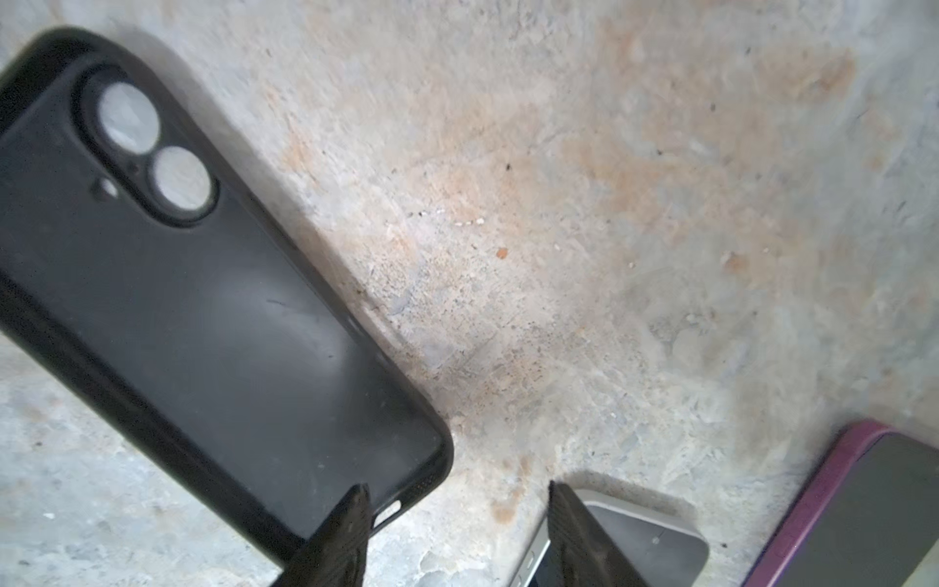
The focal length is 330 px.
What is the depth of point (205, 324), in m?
0.10
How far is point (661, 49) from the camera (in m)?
0.10
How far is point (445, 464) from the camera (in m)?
0.12
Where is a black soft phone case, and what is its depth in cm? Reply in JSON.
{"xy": [203, 304], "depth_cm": 10.2}
